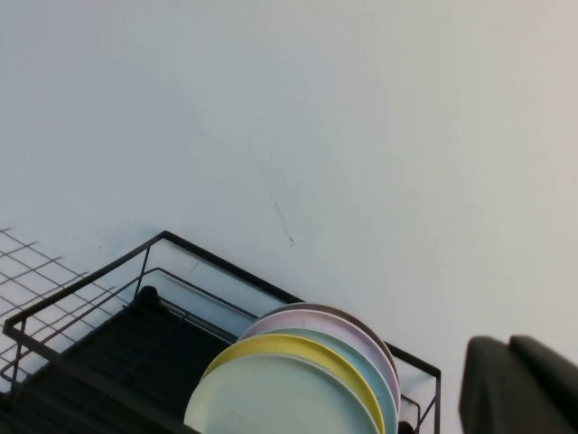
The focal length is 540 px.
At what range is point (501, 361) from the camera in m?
0.10

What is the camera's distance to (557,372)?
0.10 metres

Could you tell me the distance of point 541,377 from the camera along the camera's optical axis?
0.10m

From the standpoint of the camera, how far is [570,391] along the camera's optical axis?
9.0 cm

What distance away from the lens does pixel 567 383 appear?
9.2 cm

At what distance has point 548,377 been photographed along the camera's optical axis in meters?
0.10

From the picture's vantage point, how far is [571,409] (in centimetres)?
8.8

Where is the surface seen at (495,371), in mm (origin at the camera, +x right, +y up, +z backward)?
(38, -26, -97)

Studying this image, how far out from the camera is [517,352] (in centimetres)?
10.4

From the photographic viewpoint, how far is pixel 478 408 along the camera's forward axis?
10.3 cm
